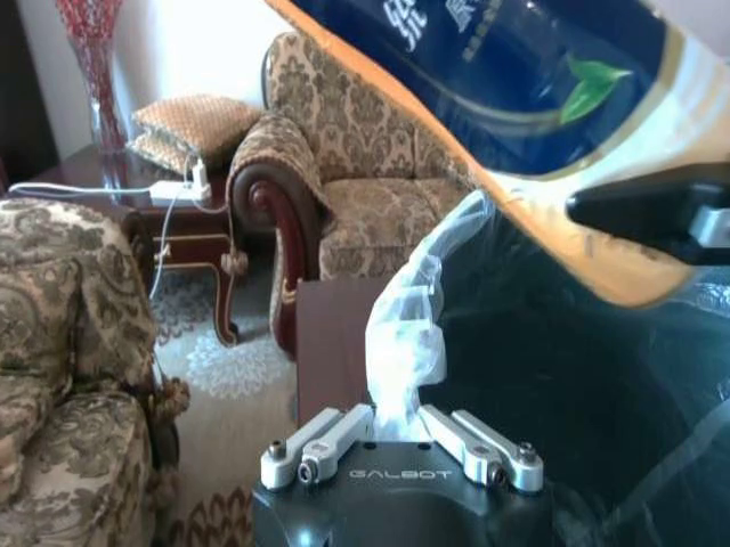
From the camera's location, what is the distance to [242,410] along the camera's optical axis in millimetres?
1400

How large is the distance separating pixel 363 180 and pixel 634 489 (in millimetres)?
1754

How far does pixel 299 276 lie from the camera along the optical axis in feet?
4.865

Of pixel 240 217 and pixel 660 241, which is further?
pixel 240 217

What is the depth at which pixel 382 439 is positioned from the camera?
158 mm

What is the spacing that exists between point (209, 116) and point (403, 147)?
37.95 inches

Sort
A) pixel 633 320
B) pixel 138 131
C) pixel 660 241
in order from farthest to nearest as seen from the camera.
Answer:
pixel 138 131, pixel 633 320, pixel 660 241

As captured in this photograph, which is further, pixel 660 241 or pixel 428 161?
pixel 428 161

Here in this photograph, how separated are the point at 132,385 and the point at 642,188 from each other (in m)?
0.957

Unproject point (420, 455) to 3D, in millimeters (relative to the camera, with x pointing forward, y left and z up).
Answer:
(141, -19, -52)

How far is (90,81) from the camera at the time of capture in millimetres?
1737

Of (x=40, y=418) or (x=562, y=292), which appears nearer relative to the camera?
(x=562, y=292)

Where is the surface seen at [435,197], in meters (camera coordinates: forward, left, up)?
(1.787, -0.312, 0.280)

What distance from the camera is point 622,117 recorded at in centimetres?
13.7

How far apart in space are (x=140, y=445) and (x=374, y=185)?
53.68 inches

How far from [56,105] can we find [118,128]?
0.399 m

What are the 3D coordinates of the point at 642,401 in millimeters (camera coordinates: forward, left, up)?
(249, -185, -65)

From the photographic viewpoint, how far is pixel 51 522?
59.1cm

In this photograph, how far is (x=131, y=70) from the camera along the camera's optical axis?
1.960 meters

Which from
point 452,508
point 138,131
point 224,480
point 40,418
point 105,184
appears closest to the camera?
point 452,508

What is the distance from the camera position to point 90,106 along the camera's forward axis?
5.855ft

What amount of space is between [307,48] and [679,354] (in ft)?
6.077

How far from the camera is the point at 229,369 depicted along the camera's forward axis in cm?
154.9
